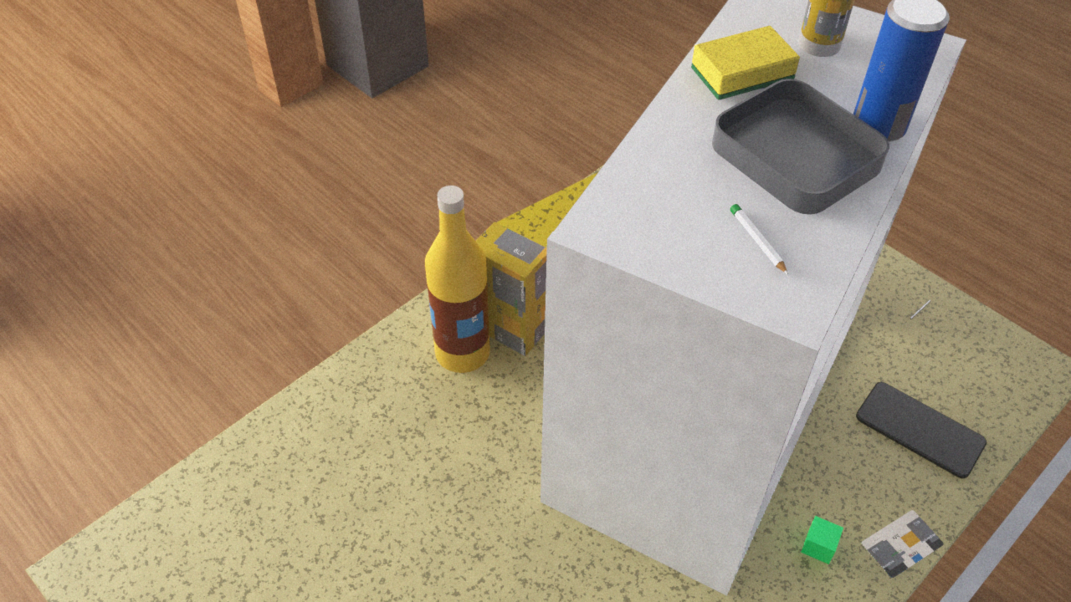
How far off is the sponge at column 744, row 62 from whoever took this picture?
approx. 100.8 centimeters
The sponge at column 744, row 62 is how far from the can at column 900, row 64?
approx. 15.9 centimeters
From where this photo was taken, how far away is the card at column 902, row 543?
approx. 122.8 centimeters
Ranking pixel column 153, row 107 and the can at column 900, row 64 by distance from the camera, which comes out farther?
pixel column 153, row 107
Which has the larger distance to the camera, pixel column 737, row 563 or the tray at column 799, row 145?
pixel column 737, row 563
